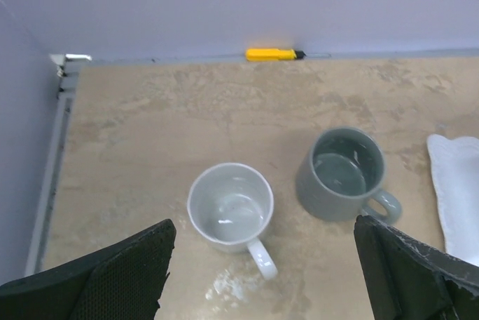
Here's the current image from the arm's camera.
Measuring the gap starting at the grey mug located at column 341, row 172 and ending at the gripper, which direction would the ruler point, from the camera's view, left or right?
Left

So that the arms' paths don't cross, which object should the left-hand arm in the image handle, the white mug located at column 230, row 196 or the grey mug located at column 341, row 172?
The white mug

